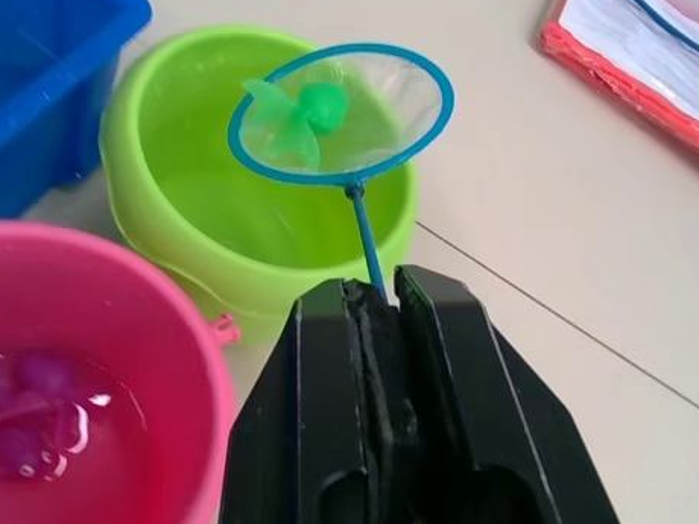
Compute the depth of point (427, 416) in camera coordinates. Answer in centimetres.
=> That's 6.5 centimetres.
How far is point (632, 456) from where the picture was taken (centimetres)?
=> Roughly 31.4 centimetres from the viewpoint.
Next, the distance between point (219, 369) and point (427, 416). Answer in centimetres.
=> I'd say 11.7 centimetres.
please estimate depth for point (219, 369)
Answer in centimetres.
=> That's 17.1 centimetres.
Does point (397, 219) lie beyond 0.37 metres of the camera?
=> no
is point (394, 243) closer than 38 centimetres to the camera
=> yes
